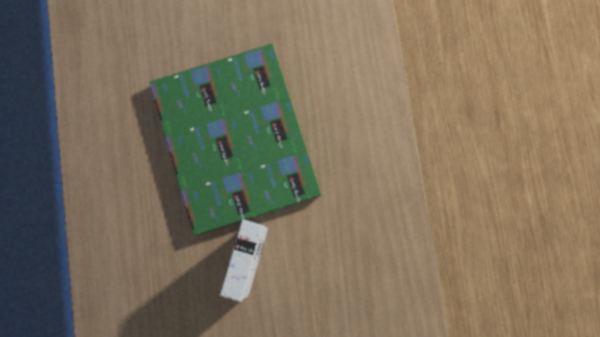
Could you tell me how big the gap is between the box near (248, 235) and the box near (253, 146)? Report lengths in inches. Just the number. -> 0.2
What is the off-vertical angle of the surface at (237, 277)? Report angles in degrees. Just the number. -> 90
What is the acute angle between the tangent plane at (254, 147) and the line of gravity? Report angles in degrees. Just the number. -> 90
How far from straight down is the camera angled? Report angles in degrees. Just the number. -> 6
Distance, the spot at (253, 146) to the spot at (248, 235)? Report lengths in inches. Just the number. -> 6.5
